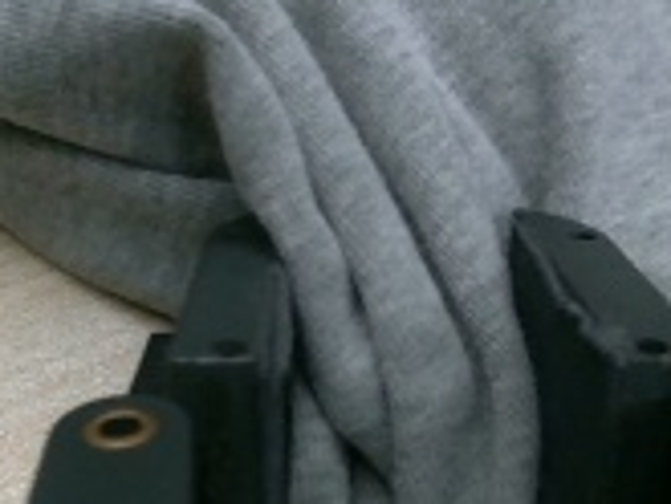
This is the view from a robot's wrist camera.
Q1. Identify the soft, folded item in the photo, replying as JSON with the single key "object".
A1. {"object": "grey fabric, possibly a garment"}

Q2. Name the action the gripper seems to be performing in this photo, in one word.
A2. Grasping

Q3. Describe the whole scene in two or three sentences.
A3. A piece of soft grey fabric, bunched into several folds, lies between the two black jaws of a gripper. The fabric fills most of the view and rests on a pale beige surface that shows at the left. A brass-coloured ring surrounds a hole in the black part at the lower left.

Q4. Give me the range from the camera to pixel (128, 119). Round it.
A4. Roughly 4 in.

Q5. Tell me the distance from the viewpoint to the grey knitted cloth garment at (607, 2). Round it.
A5. Maybe 5 in.

